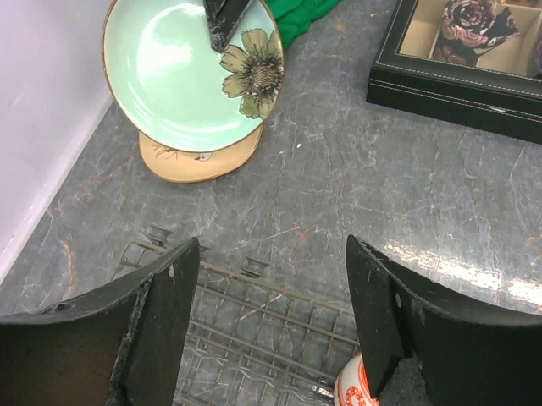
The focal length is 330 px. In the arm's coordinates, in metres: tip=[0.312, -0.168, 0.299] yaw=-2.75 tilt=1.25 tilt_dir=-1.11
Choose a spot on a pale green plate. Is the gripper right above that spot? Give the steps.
Pale green plate: pixel (192, 97)
Spot straight below the gripper: (326, 299)
Offset right in the image ≈ -0.144 m
Offset up in the image ≈ 0.242 m
Image right, in the arm's axes = (cos(yaw), sin(yaw)) = (cos(-2.75), sin(-2.75)) = (-0.924, -0.382)
Image up, in the arm's axes = (-sin(yaw), cos(yaw)) = (0.382, -0.924)
Move = offset right × image right + offset up × image up = -0.144 × (-0.924, -0.382) + 0.242 × (0.382, -0.924) = (0.226, -0.169) m
Target = tip + move = (0.312, -0.168) + (0.226, -0.169) = (0.538, -0.337) m
Distance to move = √(0.226² + (-0.169)²) = 0.282 m
Lined up (within 0.02 m)? 0.282 ≥ 0.02, so no
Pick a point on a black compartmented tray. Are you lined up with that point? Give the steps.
Black compartmented tray: pixel (426, 74)
Spot straight below the gripper: (326, 299)
Offset right in the image ≈ 0.144 m
Offset up in the image ≈ 0.257 m
Image right, in the arm's axes = (cos(yaw), sin(yaw)) = (cos(-2.75), sin(-2.75)) = (-0.924, -0.382)
Image up, in the arm's axes = (-sin(yaw), cos(yaw)) = (0.382, -0.924)
Move = offset right × image right + offset up × image up = 0.144 × (-0.924, -0.382) + 0.257 × (0.382, -0.924) = (-0.035, -0.292) m
Target = tip + move = (0.312, -0.168) + (-0.035, -0.292) = (0.277, -0.460) m
Distance to move = √((-0.035)² + (-0.292)²) = 0.294 m
Lined up (within 0.02 m)? 0.294 ≥ 0.02, so no
